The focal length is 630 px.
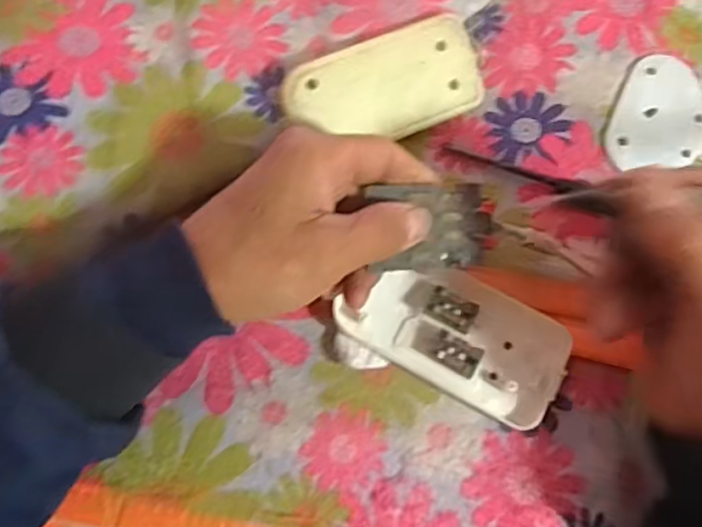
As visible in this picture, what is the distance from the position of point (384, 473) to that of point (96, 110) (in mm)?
236

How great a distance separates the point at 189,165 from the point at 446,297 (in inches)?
5.94

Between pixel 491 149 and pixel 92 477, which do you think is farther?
pixel 491 149

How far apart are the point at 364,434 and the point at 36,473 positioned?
0.147m

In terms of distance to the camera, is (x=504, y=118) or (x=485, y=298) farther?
(x=504, y=118)

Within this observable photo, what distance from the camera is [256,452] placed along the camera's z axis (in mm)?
312

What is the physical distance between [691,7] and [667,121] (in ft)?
0.289

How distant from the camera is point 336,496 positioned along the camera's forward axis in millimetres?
305

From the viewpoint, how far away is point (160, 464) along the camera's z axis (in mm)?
310

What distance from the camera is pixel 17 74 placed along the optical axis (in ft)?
1.070

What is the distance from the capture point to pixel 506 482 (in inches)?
12.10

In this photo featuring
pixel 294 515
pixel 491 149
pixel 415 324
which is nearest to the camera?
pixel 294 515

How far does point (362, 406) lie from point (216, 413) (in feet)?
0.243

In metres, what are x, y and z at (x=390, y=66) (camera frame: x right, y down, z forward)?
(0.022, -0.110, 0.350)

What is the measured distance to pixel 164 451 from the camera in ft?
1.024

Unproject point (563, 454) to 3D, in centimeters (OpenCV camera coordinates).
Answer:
(10.4, 9.3, 31.4)

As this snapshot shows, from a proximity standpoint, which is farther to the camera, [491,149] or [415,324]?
[491,149]

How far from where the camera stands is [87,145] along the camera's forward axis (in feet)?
1.044

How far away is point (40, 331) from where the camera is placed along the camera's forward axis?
24.3 cm

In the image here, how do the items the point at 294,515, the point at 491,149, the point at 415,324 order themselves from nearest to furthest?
the point at 294,515, the point at 415,324, the point at 491,149

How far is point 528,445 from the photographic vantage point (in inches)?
12.41

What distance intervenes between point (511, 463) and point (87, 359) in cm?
20.2

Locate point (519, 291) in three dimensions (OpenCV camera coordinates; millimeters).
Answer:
(91, 15, 342)
